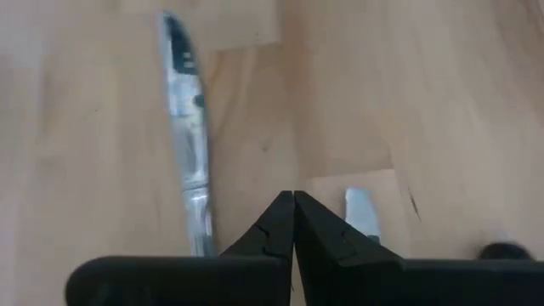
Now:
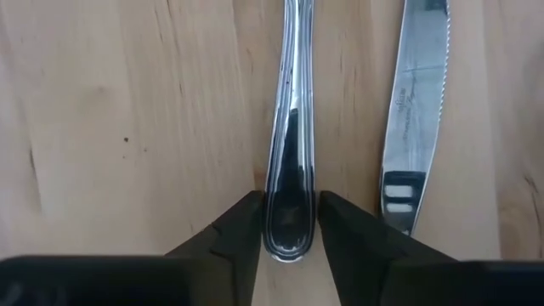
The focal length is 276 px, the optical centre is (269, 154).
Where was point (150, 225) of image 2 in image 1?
out of view
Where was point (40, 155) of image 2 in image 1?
out of view
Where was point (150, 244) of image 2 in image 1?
out of view
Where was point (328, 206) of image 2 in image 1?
on the gripper
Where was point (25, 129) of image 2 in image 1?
out of view
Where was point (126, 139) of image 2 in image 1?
out of view
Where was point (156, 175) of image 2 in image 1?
out of view
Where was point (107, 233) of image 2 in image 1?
out of view
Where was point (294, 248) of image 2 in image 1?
out of view
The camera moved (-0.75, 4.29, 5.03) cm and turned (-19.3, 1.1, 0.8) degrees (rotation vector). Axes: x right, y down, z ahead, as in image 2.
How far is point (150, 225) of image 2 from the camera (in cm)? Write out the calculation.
In image 1: out of view, so can't triangulate
Estimated depth ≈ 9.4 cm
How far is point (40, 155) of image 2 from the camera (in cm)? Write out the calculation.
In image 1: out of view, so can't triangulate
Estimated depth ≈ 9.3 cm
